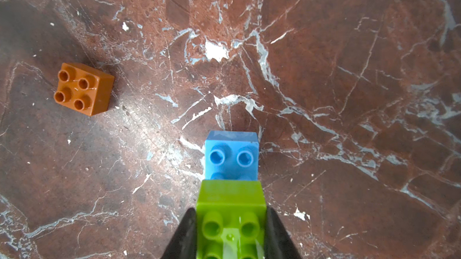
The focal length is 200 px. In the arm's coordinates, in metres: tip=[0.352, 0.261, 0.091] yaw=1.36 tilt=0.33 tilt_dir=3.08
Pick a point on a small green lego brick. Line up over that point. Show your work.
Small green lego brick: at (230, 202)
Going straight down, the gripper lands at: (230, 216)
Error right in the image ≈ 0.000 m
Error up in the image ≈ 0.010 m
Image right, in the arm's axes = (cos(yaw), sin(yaw)) = (cos(1.36), sin(1.36)) = (0.209, 0.978)
Image up, in the arm's axes = (-sin(yaw), cos(yaw)) = (-0.978, 0.209)
Move = error right * image right + error up * image up = 0.000 * (0.209, 0.978) + 0.010 * (-0.978, 0.209) = (-0.010, 0.002) m
Target = tip + move = (0.352, 0.261) + (-0.010, 0.002) = (0.342, 0.263) m
Distance to move = sqrt((-0.010)^2 + 0.002^2) = 0.010 m
Lined up before moving (within 0.02 m)? 0.010 < 0.02, so yes
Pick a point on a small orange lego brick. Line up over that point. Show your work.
Small orange lego brick: at (84, 86)
Going straight down, the gripper lands at: (230, 216)
Error right in the image ≈ -0.118 m
Error up in the image ≈ 0.055 m
Image right, in the arm's axes = (cos(yaw), sin(yaw)) = (cos(1.36), sin(1.36)) = (0.209, 0.978)
Image up, in the arm's axes = (-sin(yaw), cos(yaw)) = (-0.978, 0.209)
Move = error right * image right + error up * image up = -0.118 * (0.209, 0.978) + 0.055 * (-0.978, 0.209) = (-0.078, -0.104) m
Target = tip + move = (0.352, 0.261) + (-0.078, -0.104) = (0.274, 0.157) m
Distance to move = sqrt((-0.078)^2 + (-0.104)^2) = 0.130 m
Lined up before moving (within 0.02 m)? 0.130 >= 0.02, so no
